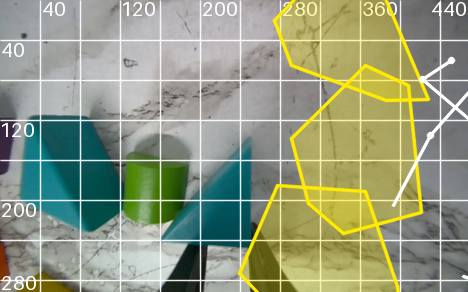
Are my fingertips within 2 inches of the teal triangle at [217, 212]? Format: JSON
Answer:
{"answer": true}
